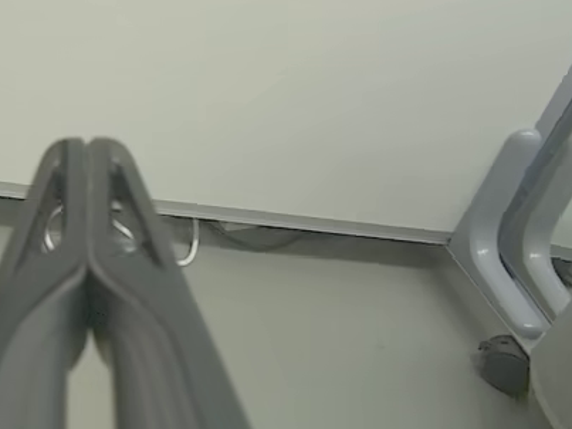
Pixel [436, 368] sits 0.879 metres from the camera.
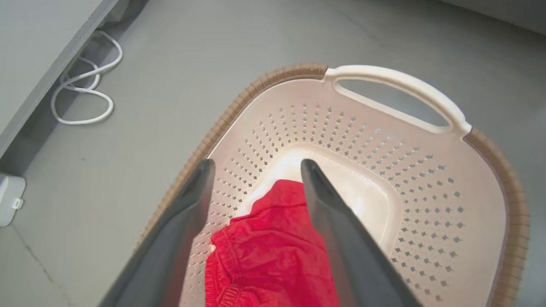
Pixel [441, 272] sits 0.191 metres from the camera.
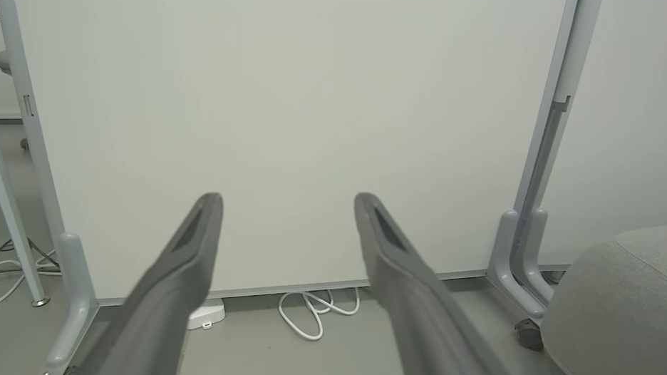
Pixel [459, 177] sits 0.768 metres from the camera.
